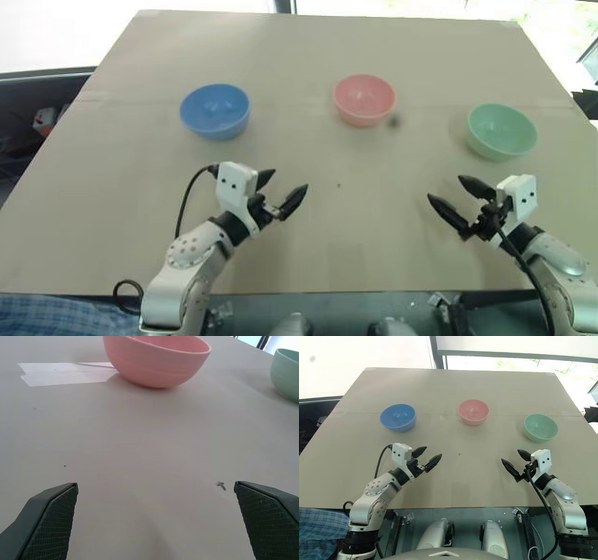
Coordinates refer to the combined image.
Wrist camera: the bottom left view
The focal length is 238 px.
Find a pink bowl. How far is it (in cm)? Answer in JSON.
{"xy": [156, 353], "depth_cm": 24.7}
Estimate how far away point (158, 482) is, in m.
0.18
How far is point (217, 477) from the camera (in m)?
0.20
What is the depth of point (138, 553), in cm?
12.9
